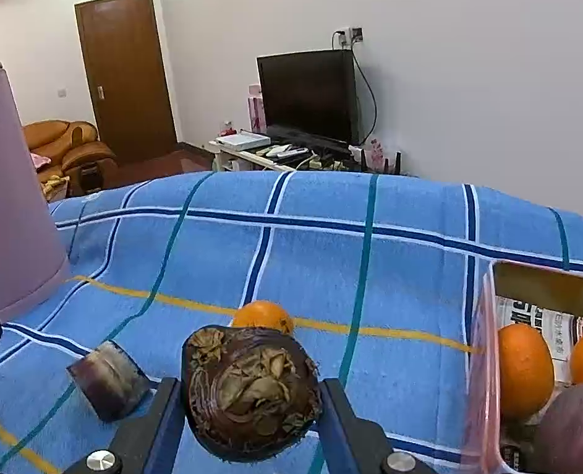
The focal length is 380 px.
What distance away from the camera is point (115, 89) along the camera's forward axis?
374.0 centimetres

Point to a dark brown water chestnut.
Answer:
(251, 401)

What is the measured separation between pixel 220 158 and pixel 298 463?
248.0 centimetres

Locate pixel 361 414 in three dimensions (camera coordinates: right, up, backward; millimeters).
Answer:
(37, -88, -176)

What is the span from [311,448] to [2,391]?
0.205 meters

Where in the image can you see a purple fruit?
(582, 430)

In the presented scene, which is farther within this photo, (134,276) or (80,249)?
(80,249)

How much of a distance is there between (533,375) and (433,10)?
1493 millimetres

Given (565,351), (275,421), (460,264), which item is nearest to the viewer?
(275,421)

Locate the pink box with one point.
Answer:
[483,390]

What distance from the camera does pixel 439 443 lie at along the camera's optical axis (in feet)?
0.514

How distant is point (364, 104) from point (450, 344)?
1.656 metres

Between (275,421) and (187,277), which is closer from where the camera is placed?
(275,421)

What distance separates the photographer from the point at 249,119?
8.983ft

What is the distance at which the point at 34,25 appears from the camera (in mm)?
2942

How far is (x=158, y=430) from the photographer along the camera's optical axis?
3.25 inches

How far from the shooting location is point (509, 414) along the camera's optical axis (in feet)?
0.489

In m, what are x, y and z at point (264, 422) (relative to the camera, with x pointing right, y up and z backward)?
(-0.007, -0.051, -0.096)

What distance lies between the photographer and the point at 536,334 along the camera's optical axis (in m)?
0.158

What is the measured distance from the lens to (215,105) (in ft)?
10.492
